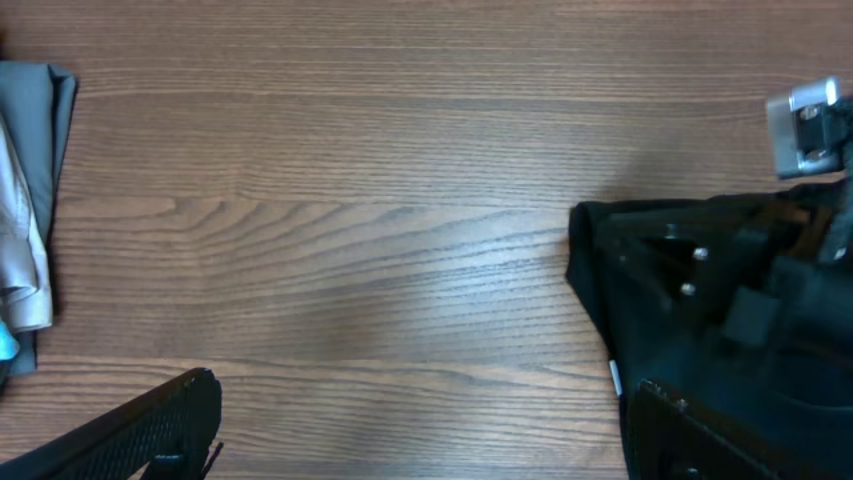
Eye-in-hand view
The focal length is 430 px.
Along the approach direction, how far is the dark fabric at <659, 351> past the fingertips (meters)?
0.181 m.
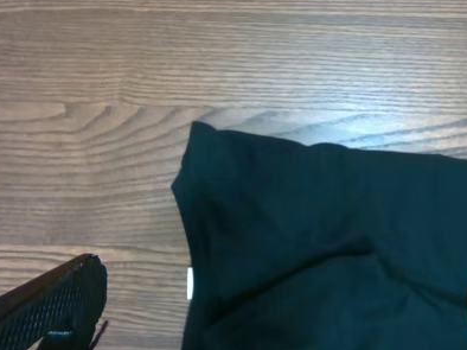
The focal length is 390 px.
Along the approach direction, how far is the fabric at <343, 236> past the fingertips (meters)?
0.185 m.
